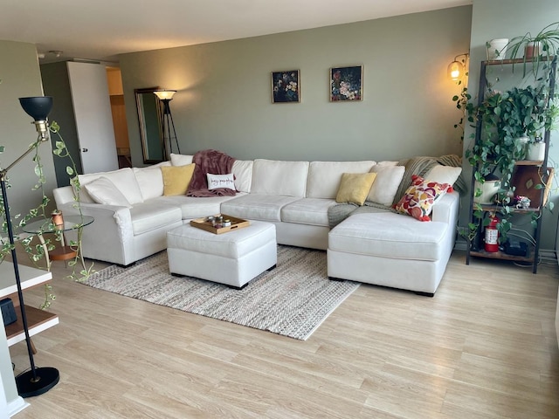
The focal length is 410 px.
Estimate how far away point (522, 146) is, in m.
3.31
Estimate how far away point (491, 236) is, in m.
3.58
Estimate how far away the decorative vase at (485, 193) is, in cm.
354.5
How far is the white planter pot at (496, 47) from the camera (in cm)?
341.2
